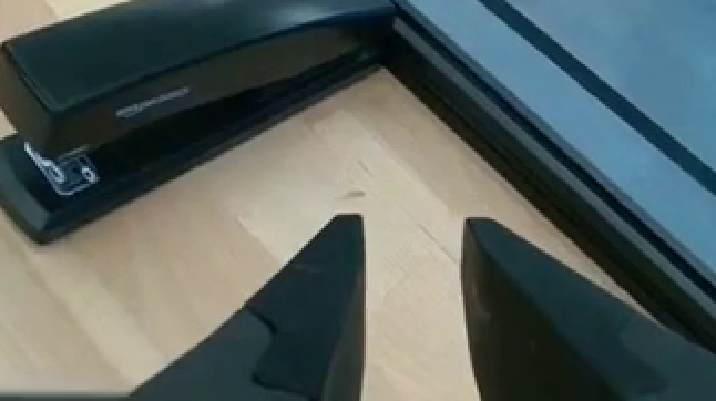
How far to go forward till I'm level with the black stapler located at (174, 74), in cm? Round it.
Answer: 11 centimeters.
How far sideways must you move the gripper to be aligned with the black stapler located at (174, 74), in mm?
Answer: Left: 61 millimeters.
